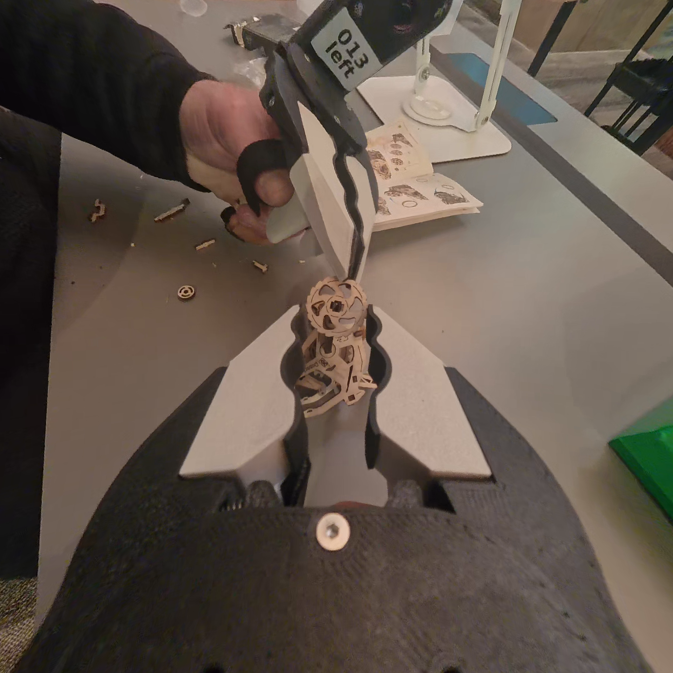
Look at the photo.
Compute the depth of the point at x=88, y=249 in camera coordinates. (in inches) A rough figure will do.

10 inches

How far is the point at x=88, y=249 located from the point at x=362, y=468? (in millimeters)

296 millimeters

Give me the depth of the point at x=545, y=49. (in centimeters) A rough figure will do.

137 centimeters

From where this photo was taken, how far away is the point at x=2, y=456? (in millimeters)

184 millimeters

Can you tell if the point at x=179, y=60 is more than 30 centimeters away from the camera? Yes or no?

no

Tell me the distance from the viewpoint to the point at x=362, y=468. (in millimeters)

191 millimeters

